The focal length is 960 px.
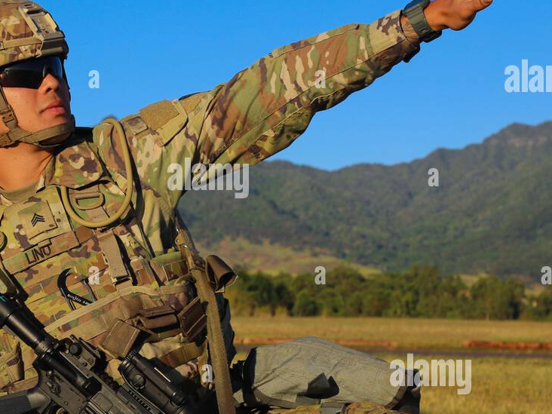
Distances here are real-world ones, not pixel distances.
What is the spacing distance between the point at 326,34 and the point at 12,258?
1765mm

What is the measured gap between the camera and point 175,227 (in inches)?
184

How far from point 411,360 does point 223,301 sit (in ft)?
56.7

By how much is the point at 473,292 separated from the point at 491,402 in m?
51.3

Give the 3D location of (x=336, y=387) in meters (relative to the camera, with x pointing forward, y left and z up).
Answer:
(4.37, -0.27, -0.81)

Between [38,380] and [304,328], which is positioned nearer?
[38,380]

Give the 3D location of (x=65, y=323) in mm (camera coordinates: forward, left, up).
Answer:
(4285, 944, -523)

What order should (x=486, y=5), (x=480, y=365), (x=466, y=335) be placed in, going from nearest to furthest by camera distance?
(x=486, y=5), (x=480, y=365), (x=466, y=335)

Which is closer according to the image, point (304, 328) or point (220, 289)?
point (220, 289)

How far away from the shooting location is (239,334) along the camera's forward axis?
115 feet

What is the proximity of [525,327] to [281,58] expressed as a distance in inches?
1795

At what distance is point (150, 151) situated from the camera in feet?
14.7

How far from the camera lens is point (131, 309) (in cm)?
426

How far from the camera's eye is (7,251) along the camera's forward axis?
446cm

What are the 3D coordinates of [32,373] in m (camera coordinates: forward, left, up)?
(4.33, 1.11, -0.76)

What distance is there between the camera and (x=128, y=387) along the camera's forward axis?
4.13m

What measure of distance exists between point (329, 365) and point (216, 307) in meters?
0.61

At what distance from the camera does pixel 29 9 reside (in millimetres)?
4683

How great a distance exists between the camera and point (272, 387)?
4442mm

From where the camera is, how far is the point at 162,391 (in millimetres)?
4104

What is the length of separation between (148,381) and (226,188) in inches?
48.5

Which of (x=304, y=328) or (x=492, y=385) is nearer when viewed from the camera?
(x=492, y=385)

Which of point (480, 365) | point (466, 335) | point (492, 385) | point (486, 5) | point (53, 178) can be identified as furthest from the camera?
point (466, 335)
